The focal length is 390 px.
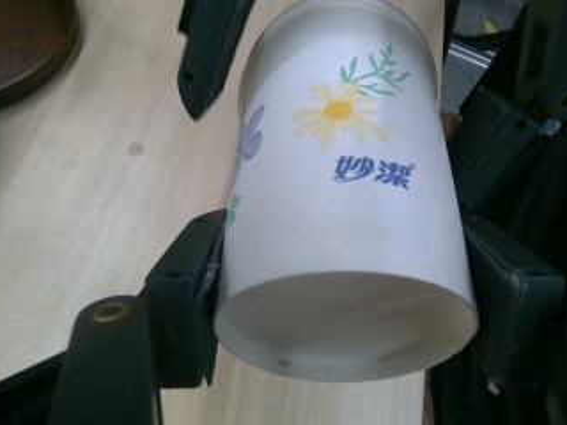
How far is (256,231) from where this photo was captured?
66mm

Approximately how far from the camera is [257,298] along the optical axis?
0.063 meters

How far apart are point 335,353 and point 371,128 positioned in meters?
0.047

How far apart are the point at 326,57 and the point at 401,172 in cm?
3.4

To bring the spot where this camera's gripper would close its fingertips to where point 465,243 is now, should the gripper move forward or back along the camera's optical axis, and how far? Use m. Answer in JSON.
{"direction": "back", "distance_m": 0.040}

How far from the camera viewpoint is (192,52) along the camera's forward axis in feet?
0.318

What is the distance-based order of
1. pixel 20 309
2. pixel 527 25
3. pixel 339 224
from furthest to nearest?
1. pixel 20 309
2. pixel 527 25
3. pixel 339 224

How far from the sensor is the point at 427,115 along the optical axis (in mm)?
81

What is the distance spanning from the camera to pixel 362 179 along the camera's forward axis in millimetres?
64

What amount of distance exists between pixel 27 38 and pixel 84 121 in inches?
1.57

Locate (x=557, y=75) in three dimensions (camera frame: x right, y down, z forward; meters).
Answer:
(0.064, -0.032, 0.087)

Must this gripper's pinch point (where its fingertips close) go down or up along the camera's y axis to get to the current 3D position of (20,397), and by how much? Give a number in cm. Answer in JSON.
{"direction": "down", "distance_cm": 2.1}

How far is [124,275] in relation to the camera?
0.153m

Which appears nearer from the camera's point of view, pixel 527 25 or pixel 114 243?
pixel 527 25

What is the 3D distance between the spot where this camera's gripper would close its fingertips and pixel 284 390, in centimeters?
7.6

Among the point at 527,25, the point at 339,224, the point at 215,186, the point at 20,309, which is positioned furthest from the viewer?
the point at 215,186

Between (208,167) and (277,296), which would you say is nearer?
(277,296)

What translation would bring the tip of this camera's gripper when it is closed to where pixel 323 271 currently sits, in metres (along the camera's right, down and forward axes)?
(-0.009, 0.001, -0.056)

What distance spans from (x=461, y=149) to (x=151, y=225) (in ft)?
0.397

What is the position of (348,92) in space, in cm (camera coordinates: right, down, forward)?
(1.3, -2.4, 7.6)

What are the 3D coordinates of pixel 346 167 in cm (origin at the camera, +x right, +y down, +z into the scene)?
(1.1, -0.8, 6.5)

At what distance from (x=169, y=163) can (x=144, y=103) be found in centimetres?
3.2

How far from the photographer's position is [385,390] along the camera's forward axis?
0.533 feet

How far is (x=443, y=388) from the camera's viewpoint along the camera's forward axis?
9.52 inches

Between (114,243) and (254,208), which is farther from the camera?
(114,243)

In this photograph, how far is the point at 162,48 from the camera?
0.631 feet

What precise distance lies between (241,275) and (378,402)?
12.8cm
